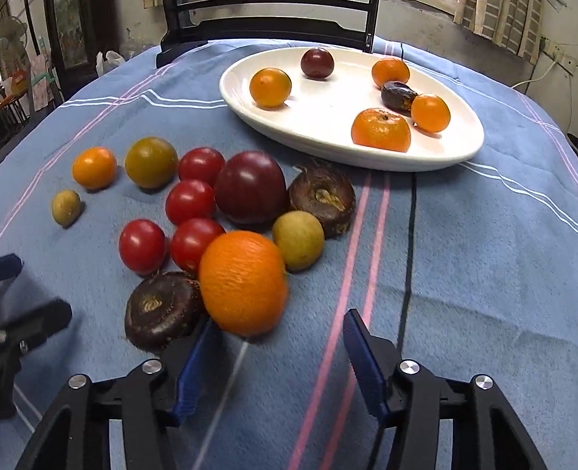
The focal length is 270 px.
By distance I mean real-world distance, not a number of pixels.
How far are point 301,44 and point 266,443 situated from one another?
53.1 centimetres

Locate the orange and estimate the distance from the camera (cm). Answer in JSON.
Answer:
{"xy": [242, 282], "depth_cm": 9.6}

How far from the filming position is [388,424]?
0.06m

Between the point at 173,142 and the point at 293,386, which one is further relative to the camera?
the point at 173,142

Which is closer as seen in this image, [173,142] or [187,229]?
[187,229]

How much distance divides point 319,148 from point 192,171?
8.1cm

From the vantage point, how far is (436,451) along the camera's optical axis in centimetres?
4.0

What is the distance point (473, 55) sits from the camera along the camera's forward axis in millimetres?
683

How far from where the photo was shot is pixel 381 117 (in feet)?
0.54

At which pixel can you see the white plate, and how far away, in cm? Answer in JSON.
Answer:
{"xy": [324, 148], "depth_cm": 15.6}

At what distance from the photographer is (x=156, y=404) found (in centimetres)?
5.8

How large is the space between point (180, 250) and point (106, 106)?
0.30 m

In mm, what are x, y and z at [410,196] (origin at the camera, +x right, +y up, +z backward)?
(85, 27, -172)

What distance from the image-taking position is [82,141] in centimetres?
22.2

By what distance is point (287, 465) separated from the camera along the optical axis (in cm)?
8.3

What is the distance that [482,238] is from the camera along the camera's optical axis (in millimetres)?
153

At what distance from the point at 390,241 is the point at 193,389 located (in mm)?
128

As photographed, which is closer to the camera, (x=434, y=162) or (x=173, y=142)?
(x=434, y=162)

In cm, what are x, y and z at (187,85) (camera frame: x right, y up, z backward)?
(-12.7, 19.3, -28.6)
